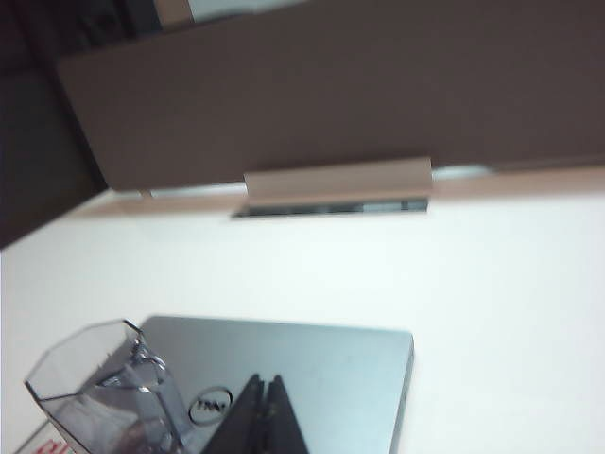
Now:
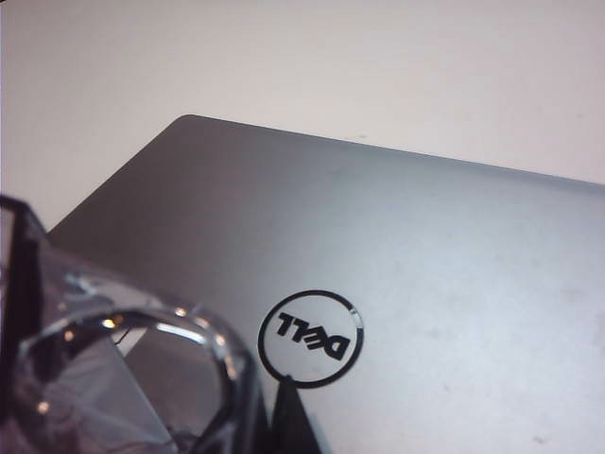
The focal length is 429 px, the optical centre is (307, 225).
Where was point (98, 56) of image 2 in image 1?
[90, 281]
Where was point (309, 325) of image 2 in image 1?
[211, 403]
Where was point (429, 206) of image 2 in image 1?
[267, 345]
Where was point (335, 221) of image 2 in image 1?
[225, 358]
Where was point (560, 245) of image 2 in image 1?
[314, 353]
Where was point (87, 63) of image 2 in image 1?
[83, 286]
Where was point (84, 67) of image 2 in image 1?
[81, 289]
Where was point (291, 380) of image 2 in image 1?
[201, 424]
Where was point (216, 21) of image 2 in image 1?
[169, 251]
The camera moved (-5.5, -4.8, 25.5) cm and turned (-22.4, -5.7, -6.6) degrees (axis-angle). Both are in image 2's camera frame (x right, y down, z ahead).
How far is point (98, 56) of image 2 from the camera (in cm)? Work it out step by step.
Match in image 1: (90, 281)
Lens distortion: small
Corrected for the turn = (90, 281) rotated by (22.4, 5.7, 6.6) degrees = (140, 89)
Disparity in x = 140 - 98 = 42 px
Pixels from centre = 140 - 307 = -167 px
Depth = (focal length * move right - pixels from centre * move ahead) / disparity = (429 * (-5.5) - (-167) * 25.5) / 42 = (-2359.5 - (-4258.5)) / 42 = 1899 / 42 = 45.2 cm
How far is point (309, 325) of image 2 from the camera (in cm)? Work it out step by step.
Match in image 1: (211, 403)
Lens distortion: small
Corrected for the turn = (211, 403) rotated by (22.4, 5.7, 6.6) degrees = (252, 216)
Disparity in y = 216 - 325 = -109 px
Pixels from centre = 216 - 225 = -9 px
Depth = (focal length * move down - pixels from centre * move ahead) / disparity = (429 * (-4.8) - (-9) * 25.5) / (-109) = (-2059.2 - (-229.5)) / (-109) = -1829.7 / (-109) = 16.8 cm
